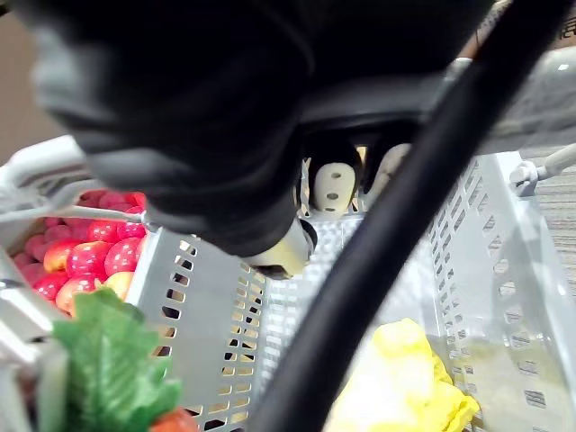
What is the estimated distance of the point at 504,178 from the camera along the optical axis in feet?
0.549

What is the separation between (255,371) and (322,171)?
0.298 meters

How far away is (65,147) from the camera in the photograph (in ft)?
0.250

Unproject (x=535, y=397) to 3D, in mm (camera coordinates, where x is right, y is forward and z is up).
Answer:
(141, 147, -95)

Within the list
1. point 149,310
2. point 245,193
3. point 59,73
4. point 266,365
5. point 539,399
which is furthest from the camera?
point 266,365

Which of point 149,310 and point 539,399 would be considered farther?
point 149,310

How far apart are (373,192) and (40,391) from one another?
117 mm

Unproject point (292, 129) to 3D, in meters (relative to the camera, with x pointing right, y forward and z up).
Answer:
(0.003, 0.064, 0.023)

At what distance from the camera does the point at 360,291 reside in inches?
1.88

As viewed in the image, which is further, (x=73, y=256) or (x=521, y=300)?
(x=73, y=256)

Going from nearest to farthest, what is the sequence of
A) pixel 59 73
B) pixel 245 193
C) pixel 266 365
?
pixel 59 73 < pixel 245 193 < pixel 266 365

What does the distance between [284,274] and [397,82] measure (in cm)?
7.4

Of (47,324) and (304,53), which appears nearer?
(304,53)

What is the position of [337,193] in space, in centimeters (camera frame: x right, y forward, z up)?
(2.0, 9.6, 1.2)

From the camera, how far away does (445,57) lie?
0.063m

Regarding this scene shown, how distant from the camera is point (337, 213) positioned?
0.106 metres

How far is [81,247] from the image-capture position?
0.402 m

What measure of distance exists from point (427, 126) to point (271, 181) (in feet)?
0.114

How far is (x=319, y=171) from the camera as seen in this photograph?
0.284 feet

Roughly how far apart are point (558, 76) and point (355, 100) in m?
0.046

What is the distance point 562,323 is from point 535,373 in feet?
0.126

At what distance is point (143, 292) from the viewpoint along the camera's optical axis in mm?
207

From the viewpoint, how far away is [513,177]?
16.1cm
